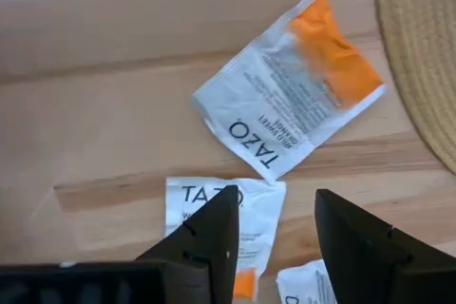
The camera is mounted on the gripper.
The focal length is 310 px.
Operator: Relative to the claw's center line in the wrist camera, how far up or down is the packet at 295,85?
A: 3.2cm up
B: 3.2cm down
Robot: A
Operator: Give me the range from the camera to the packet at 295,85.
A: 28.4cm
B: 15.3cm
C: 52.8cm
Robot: B
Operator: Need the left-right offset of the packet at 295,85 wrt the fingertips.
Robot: 1.1cm to the right
